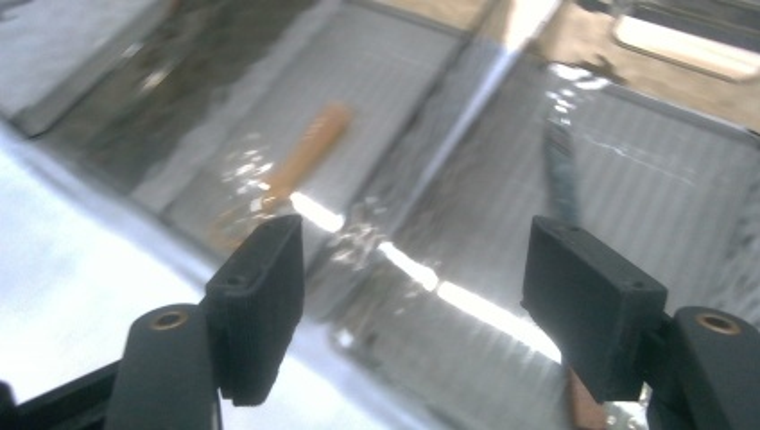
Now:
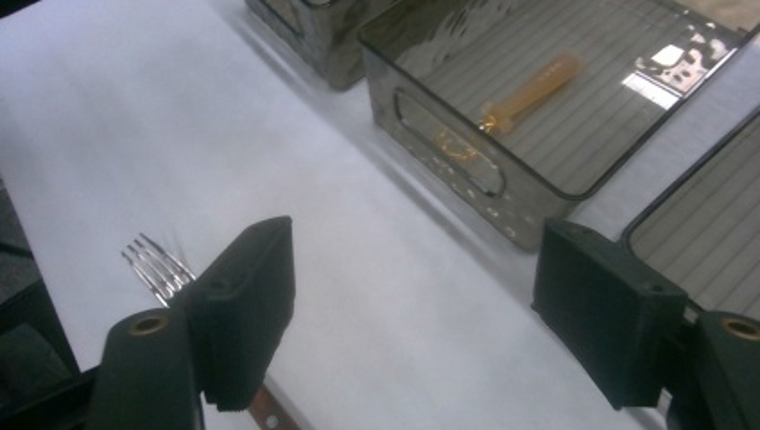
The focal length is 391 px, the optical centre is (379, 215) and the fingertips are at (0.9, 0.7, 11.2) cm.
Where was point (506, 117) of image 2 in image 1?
[285, 184]
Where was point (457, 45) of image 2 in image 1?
[237, 115]
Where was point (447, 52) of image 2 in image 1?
[228, 126]
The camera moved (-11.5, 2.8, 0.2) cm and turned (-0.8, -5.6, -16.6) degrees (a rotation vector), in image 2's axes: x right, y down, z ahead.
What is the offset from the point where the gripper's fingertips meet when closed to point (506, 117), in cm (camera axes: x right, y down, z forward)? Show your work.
Same point in image 1: (285, 184)
Lens distortion: small
With the camera's turn undone = (285, 184) rotated by (0.8, 5.6, 16.6) degrees = (337, 159)
Parallax in x = 337 - 506 = -169 px
Pixels from centre = 337 - 379 = -42 px
Depth = (focal length * move right - pixels from centre * move ahead) / parallax = (391 * (-11.5) - (-42) * 0.2) / (-169) = (-4496.5 - (-8.4)) / (-169) = -4488.1 / (-169) = 26.6 cm
Right of the camera = (x - centre x) * depth / focal length = (506 - 379) * 26.6 / 391 = 8.6 cm
Down from the camera = (y - centre y) * depth / focal length = (117 - 215) * 26.6 / 391 = -6.7 cm
Offset = (right, down, depth) - fingertips = (8.6, -6.7, 26.6) - (0.9, 0.7, 11.2) = (7.7, -7.4, 15.4) cm
Would the fingertips close on that exact spot? no
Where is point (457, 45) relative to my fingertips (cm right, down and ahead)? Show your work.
Same point in image 1: (237, 115)
Lens distortion: small
With the camera's turn undone = (237, 115) rotated by (0.8, 5.6, 16.6) degrees = (312, 82)
Parallax in x = 312 - 457 = -145 px
Pixels from centre = 312 - 379 = -67 px
Depth = (focal length * move right - pixels from centre * move ahead) / parallax = (391 * (-11.5) - (-67) * 0.2) / (-145) = (-4496.5 - (-13.4)) / (-145) = -4483.1 / (-145) = 30.9 cm
Right of the camera = (x - centre x) * depth / focal length = (457 - 379) * 30.9 / 391 = 6.2 cm
Down from the camera = (y - centre y) * depth / focal length = (45 - 215) * 30.9 / 391 = -13.4 cm
Offset = (right, down, depth) - fingertips = (6.2, -13.4, 30.9) - (0.9, 0.7, 11.2) = (5.3, -14.1, 19.7) cm
Would the fingertips close on that exact spot? no
